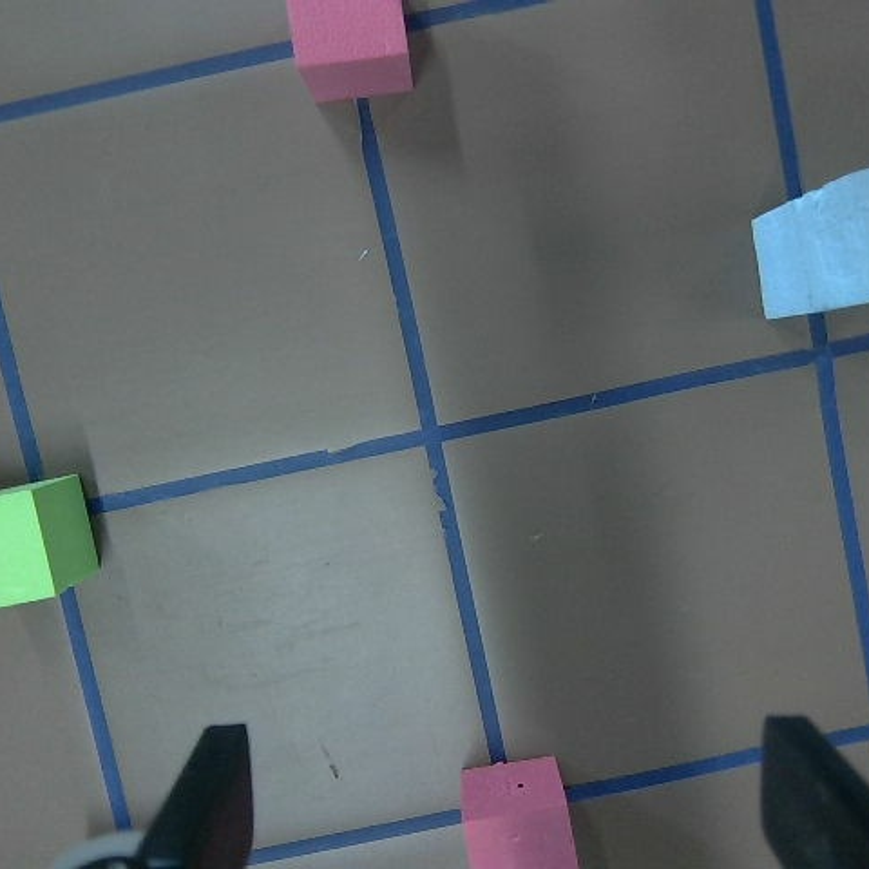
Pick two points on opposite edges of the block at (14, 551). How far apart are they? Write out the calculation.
Physical size ≈ 6.1 cm
Edges: (1, 492), (26, 601)
Apparent size = √((26 − 1)² + (601 − 492)²) = 112 px
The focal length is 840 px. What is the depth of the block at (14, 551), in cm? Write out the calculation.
Depth = focal length × physical size / apparent size = 840 × 6.1 / 112 = 45.8 cm
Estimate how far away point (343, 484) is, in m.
0.512
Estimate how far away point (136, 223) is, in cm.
49.9
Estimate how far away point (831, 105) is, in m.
0.494
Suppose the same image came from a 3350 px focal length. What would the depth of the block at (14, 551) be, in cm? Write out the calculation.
Depth = focal length × physical size / apparent size = 3350 × 6.1 / 112 = 182.5 cm
